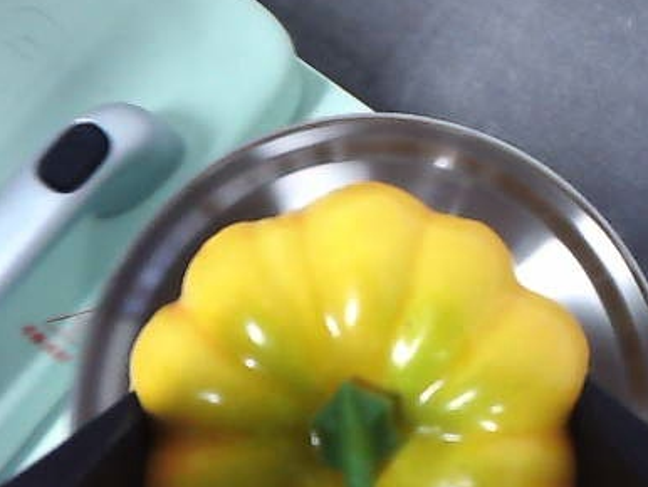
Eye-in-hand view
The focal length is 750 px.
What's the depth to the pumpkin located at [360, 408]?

10.3 cm.

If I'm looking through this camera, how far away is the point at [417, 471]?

10.2 cm.

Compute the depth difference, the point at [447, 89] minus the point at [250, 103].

8.4 cm.

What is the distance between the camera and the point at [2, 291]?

22.4 cm.

